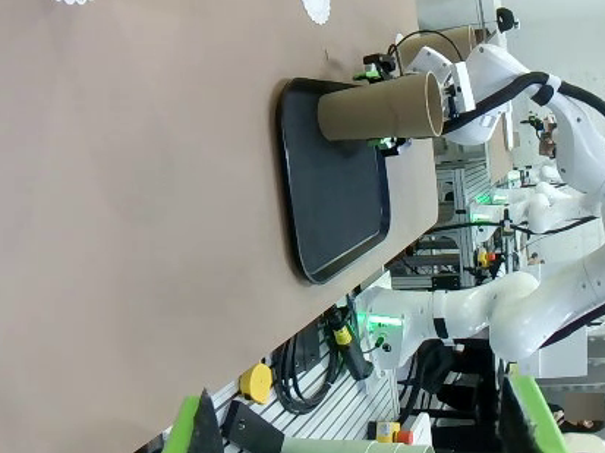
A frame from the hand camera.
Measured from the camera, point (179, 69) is 47.2 cm away.
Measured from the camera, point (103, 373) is 38.1 cm away.
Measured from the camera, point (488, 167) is 255.0 cm away.
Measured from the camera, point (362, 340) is 110.6 cm away.
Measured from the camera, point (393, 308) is 118.2 cm away.
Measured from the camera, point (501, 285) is 108.0 cm away.
